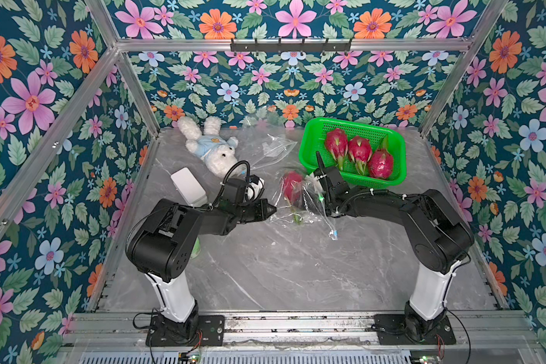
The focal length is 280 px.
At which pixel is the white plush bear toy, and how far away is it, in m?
(207, 143), 1.054 m
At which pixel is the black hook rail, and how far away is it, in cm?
(256, 46), 92.7 cm
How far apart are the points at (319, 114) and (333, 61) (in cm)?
25.4
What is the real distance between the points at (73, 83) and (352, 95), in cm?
93.9
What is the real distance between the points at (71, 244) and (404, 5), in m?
1.195
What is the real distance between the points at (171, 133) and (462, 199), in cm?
118.3
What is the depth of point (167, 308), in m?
0.598
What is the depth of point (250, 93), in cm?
111.9
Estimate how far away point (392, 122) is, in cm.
123.1
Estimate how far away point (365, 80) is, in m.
1.078
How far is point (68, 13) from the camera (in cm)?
75.9
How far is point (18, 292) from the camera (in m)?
0.622
